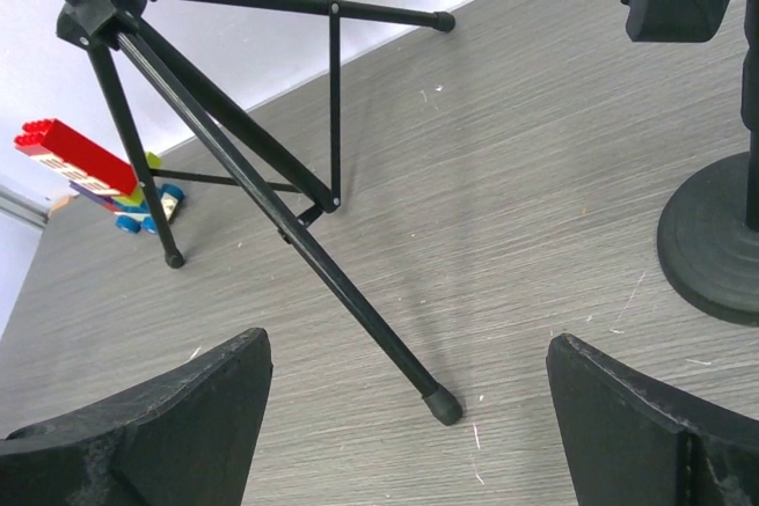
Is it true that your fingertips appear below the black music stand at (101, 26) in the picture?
yes
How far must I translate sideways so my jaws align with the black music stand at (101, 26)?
0.166 metres to the left
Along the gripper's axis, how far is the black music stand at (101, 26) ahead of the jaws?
0.194 metres
